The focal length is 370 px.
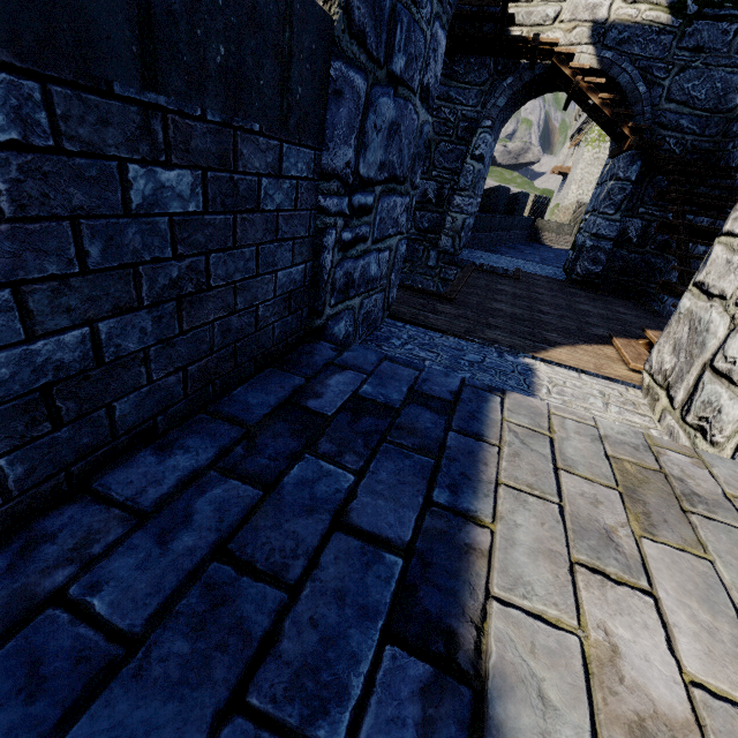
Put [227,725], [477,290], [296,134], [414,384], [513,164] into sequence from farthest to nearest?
[513,164] > [477,290] > [414,384] > [296,134] > [227,725]

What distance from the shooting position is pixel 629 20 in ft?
23.0

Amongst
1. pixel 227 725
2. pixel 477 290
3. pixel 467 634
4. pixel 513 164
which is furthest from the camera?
pixel 513 164

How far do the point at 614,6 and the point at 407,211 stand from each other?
7424 mm

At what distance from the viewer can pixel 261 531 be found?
3.93ft

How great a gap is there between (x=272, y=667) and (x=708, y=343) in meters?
3.70

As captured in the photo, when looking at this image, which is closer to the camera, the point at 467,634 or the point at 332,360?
the point at 467,634

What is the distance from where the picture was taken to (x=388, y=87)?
8.18ft

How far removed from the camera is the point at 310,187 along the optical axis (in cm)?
204

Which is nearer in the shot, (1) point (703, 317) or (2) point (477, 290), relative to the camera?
(1) point (703, 317)

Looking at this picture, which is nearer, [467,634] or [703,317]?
[467,634]

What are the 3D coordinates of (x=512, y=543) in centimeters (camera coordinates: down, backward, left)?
(62, -131, -51)

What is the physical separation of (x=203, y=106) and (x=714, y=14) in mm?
10201

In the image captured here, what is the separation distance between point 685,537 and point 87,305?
2.33 meters

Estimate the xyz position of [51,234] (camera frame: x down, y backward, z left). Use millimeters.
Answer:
(-346, -952, 819)

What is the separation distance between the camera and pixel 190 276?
1430 mm

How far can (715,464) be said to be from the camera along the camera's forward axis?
78.1 inches

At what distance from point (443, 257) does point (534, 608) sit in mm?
9580

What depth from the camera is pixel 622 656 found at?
3.42 ft

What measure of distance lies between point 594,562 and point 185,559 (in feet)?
4.48

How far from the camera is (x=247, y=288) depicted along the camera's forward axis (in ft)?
5.86

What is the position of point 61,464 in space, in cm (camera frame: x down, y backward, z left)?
(30, -117, 97)

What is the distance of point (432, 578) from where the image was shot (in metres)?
1.16
